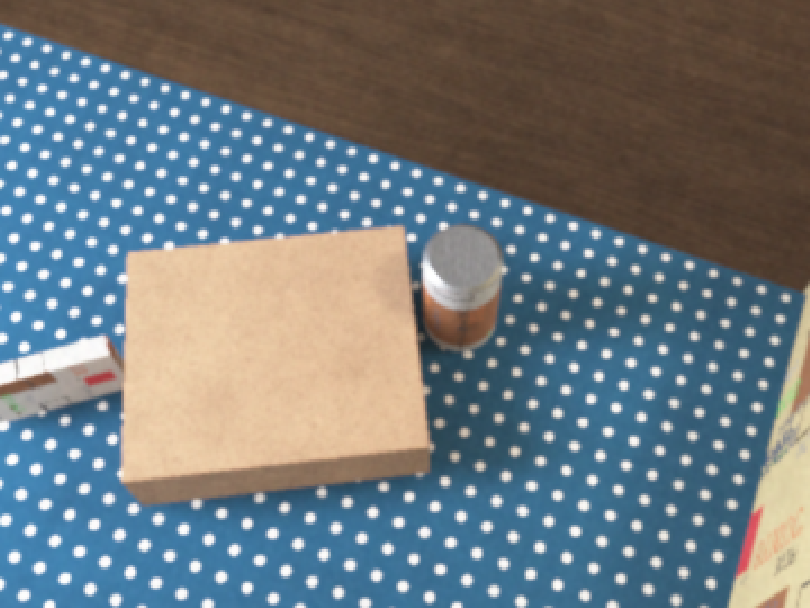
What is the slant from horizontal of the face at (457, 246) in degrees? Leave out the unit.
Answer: 0
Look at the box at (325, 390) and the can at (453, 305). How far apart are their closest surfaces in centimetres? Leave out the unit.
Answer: 1.0
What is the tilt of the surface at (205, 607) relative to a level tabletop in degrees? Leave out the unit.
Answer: 0
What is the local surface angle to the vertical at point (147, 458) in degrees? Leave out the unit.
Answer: 90
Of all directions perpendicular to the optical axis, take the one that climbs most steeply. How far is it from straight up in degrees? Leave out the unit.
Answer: 64
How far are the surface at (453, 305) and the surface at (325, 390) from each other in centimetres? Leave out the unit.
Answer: 12.6
